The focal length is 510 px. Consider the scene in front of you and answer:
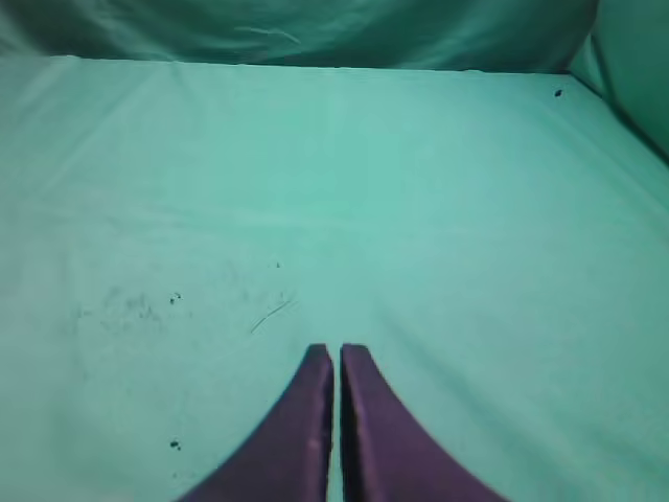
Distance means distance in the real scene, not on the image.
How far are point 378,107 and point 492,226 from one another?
0.765 feet

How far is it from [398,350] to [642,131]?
1.242ft

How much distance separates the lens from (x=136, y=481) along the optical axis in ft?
0.775

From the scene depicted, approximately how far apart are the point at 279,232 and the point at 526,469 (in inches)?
8.84

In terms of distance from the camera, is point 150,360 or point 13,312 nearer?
point 150,360

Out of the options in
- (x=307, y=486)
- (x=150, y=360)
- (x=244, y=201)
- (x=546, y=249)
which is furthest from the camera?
(x=244, y=201)

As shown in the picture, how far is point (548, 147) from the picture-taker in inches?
19.50

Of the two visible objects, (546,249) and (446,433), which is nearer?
(446,433)

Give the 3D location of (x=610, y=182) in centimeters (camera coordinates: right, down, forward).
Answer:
(23.6, -4.3, 44.5)

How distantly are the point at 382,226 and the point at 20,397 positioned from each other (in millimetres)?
252

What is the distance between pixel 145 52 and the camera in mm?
682

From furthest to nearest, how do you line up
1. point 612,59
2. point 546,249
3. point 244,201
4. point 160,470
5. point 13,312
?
point 612,59 > point 244,201 > point 546,249 > point 13,312 > point 160,470

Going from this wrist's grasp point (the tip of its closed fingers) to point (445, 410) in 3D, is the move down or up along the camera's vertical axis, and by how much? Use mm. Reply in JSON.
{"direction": "down", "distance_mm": 67}

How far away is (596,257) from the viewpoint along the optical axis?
0.365 m

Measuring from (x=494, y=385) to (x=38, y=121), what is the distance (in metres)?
0.511

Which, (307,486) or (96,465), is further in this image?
(96,465)

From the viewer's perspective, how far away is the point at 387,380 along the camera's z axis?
0.281 m

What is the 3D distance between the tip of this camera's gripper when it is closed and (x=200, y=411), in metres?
0.173

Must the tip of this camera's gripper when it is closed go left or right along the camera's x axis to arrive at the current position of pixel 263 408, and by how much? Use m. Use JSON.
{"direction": "left", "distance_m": 0.037}

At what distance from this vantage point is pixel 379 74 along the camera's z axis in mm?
649

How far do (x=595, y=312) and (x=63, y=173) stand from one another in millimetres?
435

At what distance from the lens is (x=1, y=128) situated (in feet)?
1.724

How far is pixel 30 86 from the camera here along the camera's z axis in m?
0.615

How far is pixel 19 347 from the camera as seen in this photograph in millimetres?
297

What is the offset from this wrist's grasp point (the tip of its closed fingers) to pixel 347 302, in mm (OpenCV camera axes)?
(8, 20, 207)

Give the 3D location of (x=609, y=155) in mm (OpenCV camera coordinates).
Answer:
(254, -72, 482)

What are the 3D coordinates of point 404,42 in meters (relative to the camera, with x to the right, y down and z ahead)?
(0.084, -0.237, 0.644)
